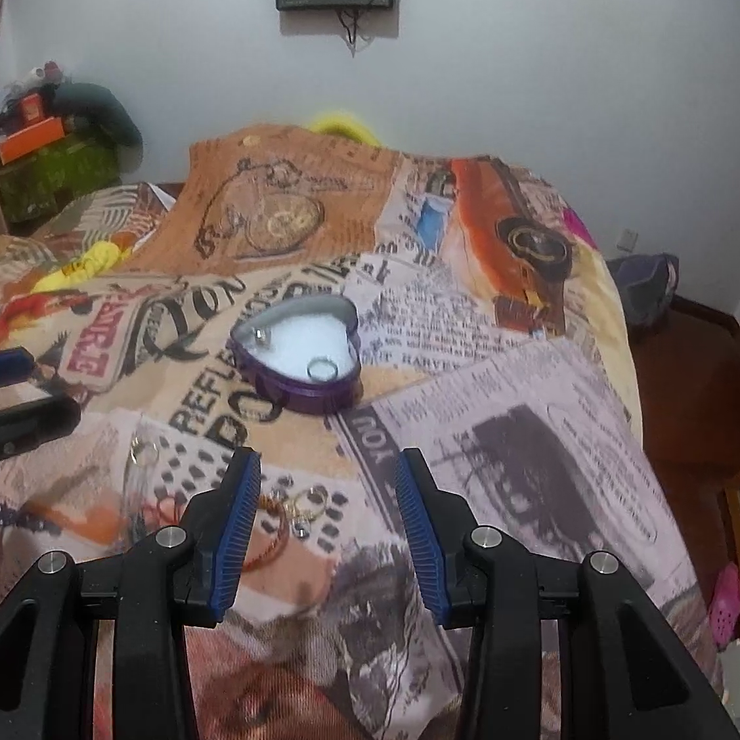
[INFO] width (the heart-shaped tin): 9.2 centimeters
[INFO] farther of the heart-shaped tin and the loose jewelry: the heart-shaped tin
